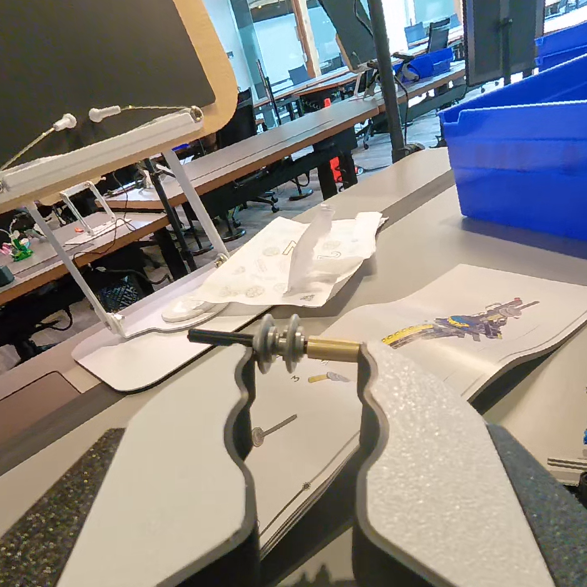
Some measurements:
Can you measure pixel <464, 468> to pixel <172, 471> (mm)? 54 millimeters
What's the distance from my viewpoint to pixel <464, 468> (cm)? 7.7 centimeters
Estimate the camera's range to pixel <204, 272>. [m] 0.579 meters
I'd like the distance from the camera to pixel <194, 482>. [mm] 76 millimeters
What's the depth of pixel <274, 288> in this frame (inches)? 17.1 inches
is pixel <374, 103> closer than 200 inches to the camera Yes
